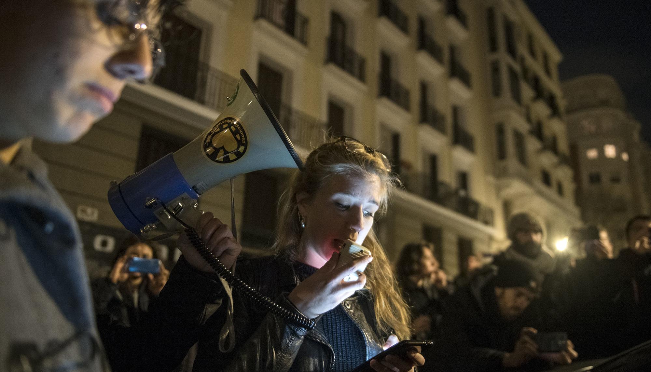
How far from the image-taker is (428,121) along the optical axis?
15359 millimetres

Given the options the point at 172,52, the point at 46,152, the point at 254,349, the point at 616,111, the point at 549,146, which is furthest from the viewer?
the point at 616,111

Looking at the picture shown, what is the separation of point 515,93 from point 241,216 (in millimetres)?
14936

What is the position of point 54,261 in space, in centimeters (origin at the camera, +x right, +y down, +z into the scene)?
(-42, 12, 69)

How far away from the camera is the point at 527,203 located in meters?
18.6

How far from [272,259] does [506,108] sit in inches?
717

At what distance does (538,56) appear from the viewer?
75.9 ft

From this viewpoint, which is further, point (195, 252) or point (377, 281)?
point (377, 281)

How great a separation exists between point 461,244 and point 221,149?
15745mm

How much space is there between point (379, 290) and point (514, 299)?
1694mm

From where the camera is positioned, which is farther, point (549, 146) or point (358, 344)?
point (549, 146)

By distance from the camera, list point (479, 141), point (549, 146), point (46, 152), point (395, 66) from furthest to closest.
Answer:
point (549, 146) > point (479, 141) > point (395, 66) > point (46, 152)

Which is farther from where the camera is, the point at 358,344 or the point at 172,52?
the point at 172,52

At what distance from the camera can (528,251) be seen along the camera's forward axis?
421cm

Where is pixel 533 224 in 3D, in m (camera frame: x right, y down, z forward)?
(1.96, 0.36, 4.26)

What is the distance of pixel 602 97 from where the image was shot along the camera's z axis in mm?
38094

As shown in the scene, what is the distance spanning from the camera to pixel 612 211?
33.2 meters

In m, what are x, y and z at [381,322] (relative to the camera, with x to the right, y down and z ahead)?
(0.23, 0.56, 1.86)

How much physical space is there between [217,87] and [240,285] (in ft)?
26.6

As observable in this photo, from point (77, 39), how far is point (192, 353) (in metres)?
1.32

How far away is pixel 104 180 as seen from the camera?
690 centimetres

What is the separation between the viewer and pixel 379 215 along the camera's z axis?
240 cm

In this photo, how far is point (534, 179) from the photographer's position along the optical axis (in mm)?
18578
